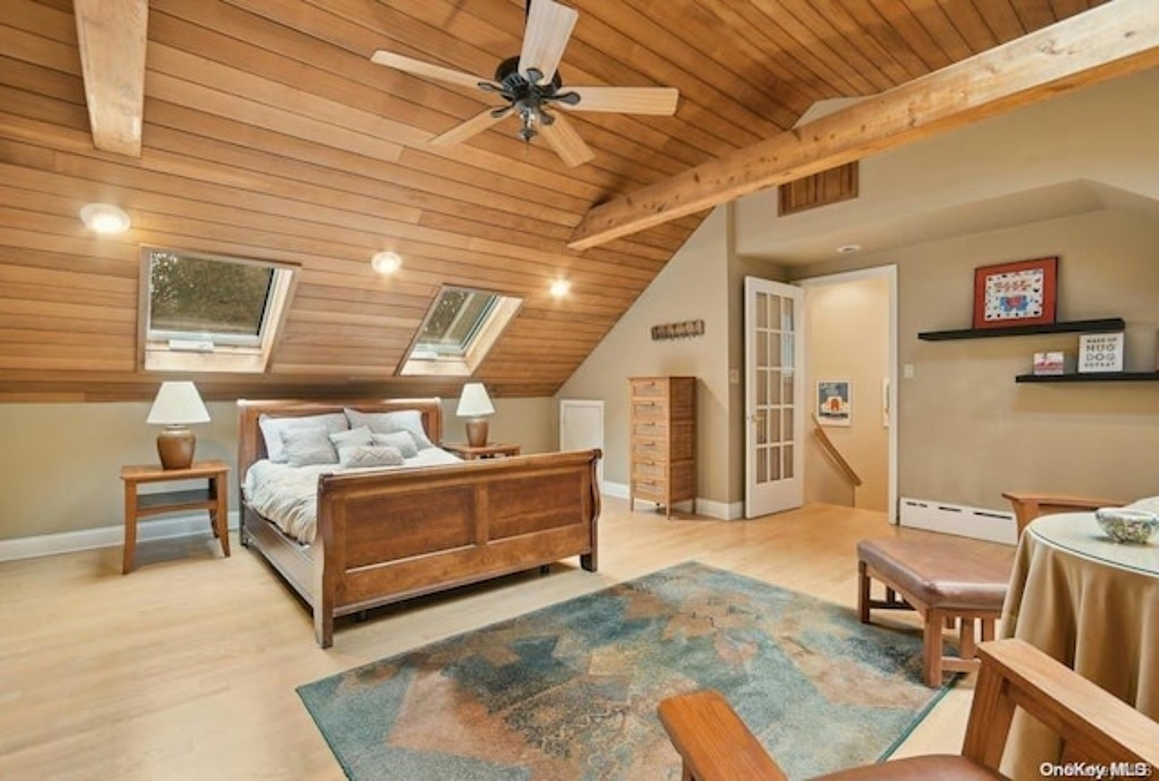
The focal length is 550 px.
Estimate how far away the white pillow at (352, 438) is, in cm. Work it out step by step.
Edge pixels: (331, 442), (373, 434)
Actual size ≈ 34.3 cm
Size in the image = √((373 - 331)² + (442 - 434)²) = 43 px
Distance from the camera = focal length · actual size / size in the image = 550 · 34.3 / 43 = 438.7 cm
